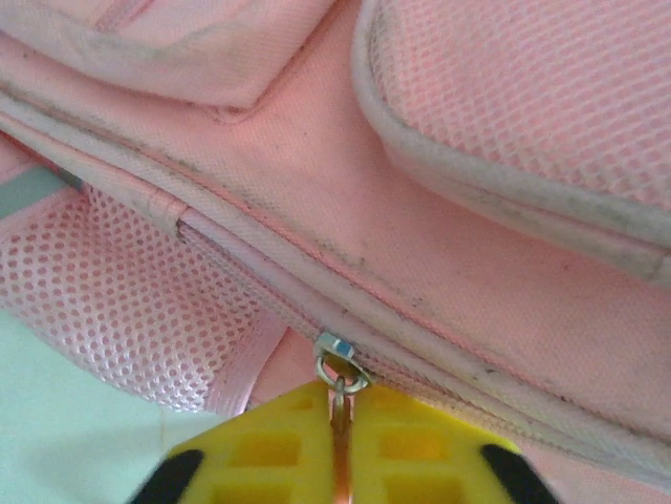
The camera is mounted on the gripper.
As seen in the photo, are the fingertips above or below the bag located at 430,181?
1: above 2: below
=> 2
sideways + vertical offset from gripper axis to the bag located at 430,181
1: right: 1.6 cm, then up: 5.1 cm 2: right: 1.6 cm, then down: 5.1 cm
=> 1
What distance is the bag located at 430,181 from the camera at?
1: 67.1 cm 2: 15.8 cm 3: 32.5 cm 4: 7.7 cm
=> 4
